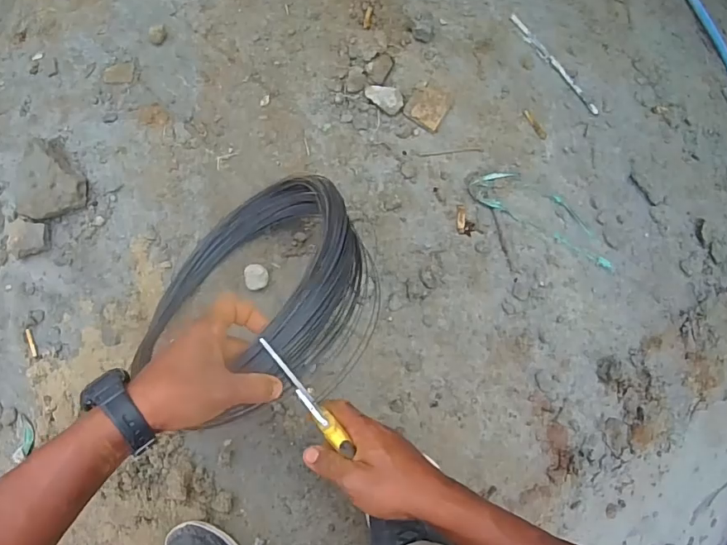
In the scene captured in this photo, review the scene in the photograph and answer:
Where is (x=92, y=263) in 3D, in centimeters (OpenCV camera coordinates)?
(-40.0, -1.8, 68.1)

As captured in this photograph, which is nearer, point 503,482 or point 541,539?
point 541,539

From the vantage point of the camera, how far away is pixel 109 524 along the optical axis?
1.920ft

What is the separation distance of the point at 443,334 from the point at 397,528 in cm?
24.9

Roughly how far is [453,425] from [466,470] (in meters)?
0.063

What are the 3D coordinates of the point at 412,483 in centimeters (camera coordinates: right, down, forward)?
(4.6, 16.8, 38.8)

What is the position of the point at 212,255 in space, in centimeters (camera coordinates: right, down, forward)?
(-20.0, -2.4, 65.6)

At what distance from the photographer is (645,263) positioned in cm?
69.6

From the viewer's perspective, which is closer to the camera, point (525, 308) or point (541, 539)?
point (541, 539)

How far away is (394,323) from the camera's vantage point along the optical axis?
656mm

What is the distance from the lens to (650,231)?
2.300 ft

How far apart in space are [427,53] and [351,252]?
416 millimetres

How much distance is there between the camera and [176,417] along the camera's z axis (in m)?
0.358

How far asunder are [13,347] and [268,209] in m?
0.472

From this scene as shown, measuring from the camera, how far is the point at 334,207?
501mm

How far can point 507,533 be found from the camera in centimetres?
37.2

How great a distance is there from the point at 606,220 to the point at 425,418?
396 mm

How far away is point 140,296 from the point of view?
0.667 meters

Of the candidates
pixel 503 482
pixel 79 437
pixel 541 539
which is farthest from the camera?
pixel 503 482

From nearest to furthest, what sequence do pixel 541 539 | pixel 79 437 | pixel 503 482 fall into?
pixel 79 437, pixel 541 539, pixel 503 482

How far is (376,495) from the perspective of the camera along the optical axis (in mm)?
382

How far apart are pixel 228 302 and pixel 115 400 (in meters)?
0.132
